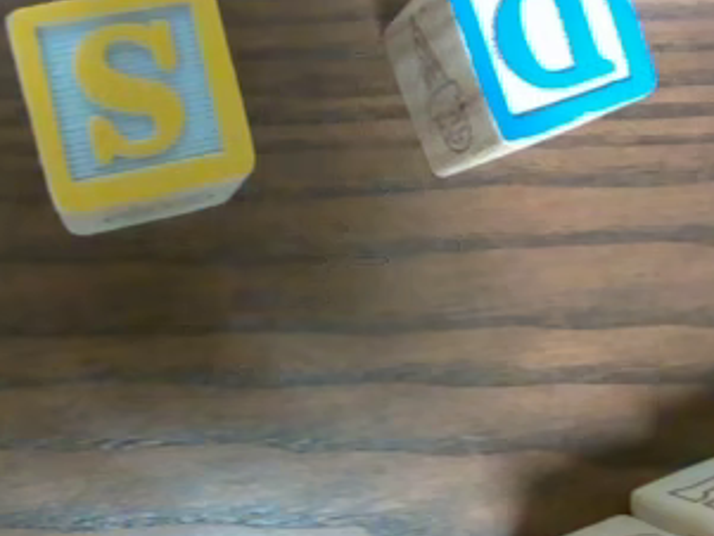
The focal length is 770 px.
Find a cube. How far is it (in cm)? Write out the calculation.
Position in the image: (513, 39)
Edges: (401, 87), (630, 1)
Apparent span = sqrt((630 - 401)**2 + (87 - 1)**2) = 245 px
True span ~ 4.0 cm
Depth = focal length * true span / apparent span = 770 * 4.0 / 245 = 12.6 cm
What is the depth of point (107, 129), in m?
0.110
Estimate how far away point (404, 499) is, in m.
0.151
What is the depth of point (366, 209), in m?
0.149
